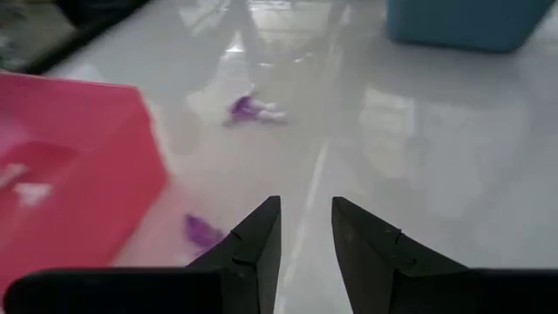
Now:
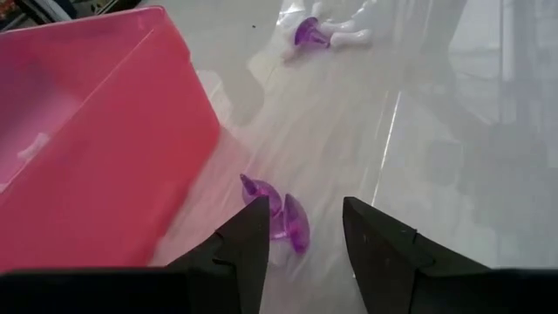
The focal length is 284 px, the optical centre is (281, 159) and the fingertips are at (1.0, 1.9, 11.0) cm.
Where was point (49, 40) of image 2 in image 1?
[16, 88]
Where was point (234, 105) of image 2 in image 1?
[176, 157]
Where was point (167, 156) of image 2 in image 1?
[126, 198]
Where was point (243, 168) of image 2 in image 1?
[186, 209]
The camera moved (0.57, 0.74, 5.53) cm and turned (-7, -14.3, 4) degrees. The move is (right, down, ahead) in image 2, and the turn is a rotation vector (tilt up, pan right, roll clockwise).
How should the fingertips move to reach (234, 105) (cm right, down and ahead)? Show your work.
In image 1: (176, 157)
Lens distortion: small
With the camera's turn undone = (176, 157) rotated by (7, 14.3, -4) degrees = (250, 128)
Parallax in y = 128 - 105 = 23 px
Pixels from centre = 128 - 159 = -31 px
Depth = (focal length * move down - pixels from centre * move ahead) / parallax = (284 * 0.74 - (-31) * 5.53) / 23 = (210.16 - (-171.43)) / 23 = 381.59 / 23 = 16.6 cm
Right of the camera = (x - centre x) * depth / focal length = (234 - 281) * 16.6 / 284 = -2.7 cm
Down from the camera = (y - centre y) * depth / focal length = (105 - 159) * 16.6 / 284 = -3.2 cm
Offset = (right, down, depth) - fingertips = (-2.7, -3.2, 16.6) - (1.0, 1.9, 11.0) = (-3.7, -5.1, 5.6) cm
Between the fingers? no
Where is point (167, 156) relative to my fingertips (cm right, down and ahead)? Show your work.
In image 1: (126, 198)
Lens distortion: small
With the camera's turn undone = (126, 198) rotated by (7, 14.3, -4) degrees = (211, 168)
Parallax in x = 211 - 167 = 44 px
Pixels from centre = 211 - 281 = -70 px
Depth = (focal length * move right - pixels from centre * move ahead) / parallax = (284 * 0.57 - (-70) * 5.53) / 44 = (161.88 - (-387.1)) / 44 = 548.98 / 44 = 12.5 cm
Right of the camera = (x - centre x) * depth / focal length = (167 - 281) * 12.5 / 284 = -5.0 cm
Down from the camera = (y - centre y) * depth / focal length = (156 - 159) * 12.5 / 284 = -0.1 cm
Offset = (right, down, depth) - fingertips = (-5.0, -0.1, 12.5) - (1.0, 1.9, 11.0) = (-6.0, -2.0, 1.5) cm
Between the fingers? no
